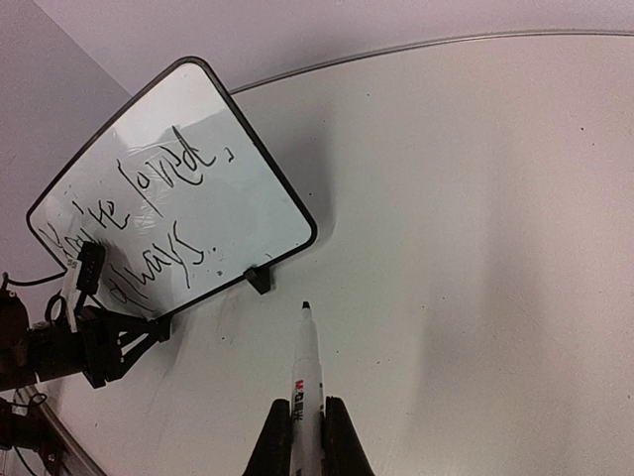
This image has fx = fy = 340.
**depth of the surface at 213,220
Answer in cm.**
32 centimeters.

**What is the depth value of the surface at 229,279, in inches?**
14 inches.

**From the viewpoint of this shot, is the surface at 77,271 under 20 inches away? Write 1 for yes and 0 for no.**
1

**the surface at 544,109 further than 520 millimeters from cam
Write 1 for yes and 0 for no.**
0

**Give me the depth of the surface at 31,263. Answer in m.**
0.58 meters.

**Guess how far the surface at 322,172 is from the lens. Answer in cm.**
41 centimeters.

